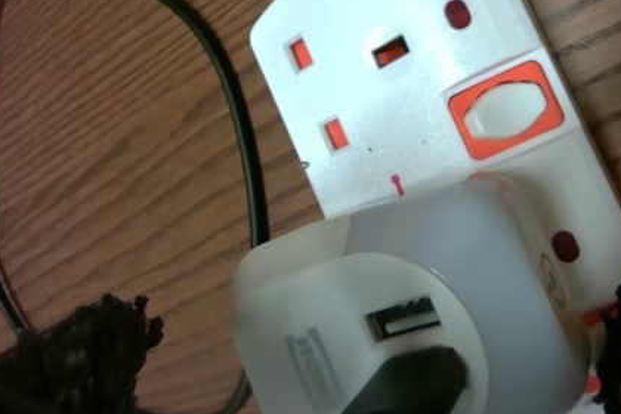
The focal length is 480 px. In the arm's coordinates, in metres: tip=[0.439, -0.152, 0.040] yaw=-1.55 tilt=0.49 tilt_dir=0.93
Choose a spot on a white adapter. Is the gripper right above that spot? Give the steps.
White adapter: pixel (417, 86)
Going straight down, the gripper lands at: (377, 325)
Gap right in the image ≈ 0.000 m
Gap up in the image ≈ 0.046 m
Image right, in the arm's axes = (cos(yaw), sin(yaw)) = (cos(-1.55), sin(-1.55)) = (0.021, -1.000)
Image up, in the arm's axes = (-sin(yaw), cos(yaw)) = (1.000, 0.021)
Move = gap right × image right + gap up × image up = 0.000 × (0.021, -1.000) + 0.046 × (1.000, 0.021) = (0.046, 0.001) m
Target = tip + move = (0.439, -0.152) + (0.046, 0.001) = (0.485, -0.151) m
Length of the move = √(0.046² + 0.001²) = 0.046 m
Lined up (within 0.02 m)? 0.046 ≥ 0.02, so no
